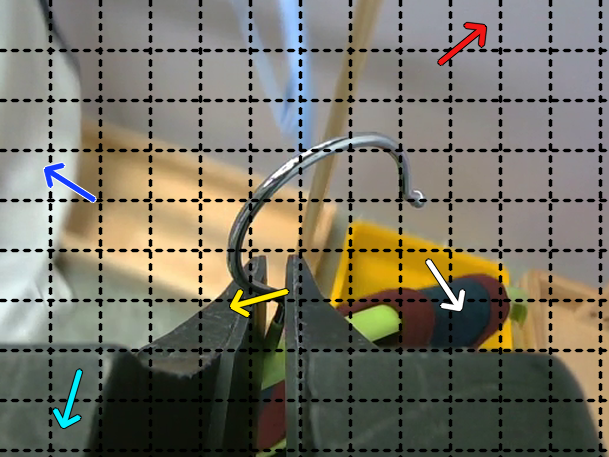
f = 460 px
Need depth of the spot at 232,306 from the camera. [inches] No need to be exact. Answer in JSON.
{"estimate_in": 4}
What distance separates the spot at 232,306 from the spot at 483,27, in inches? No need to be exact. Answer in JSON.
{"estimate_in": 22}
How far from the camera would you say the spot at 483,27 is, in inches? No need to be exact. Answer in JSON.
{"estimate_in": 21}
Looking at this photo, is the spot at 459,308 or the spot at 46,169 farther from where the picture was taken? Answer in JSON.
{"estimate": "spot at 46,169"}
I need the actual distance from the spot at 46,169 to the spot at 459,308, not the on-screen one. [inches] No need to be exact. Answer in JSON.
{"estimate_in": 24}
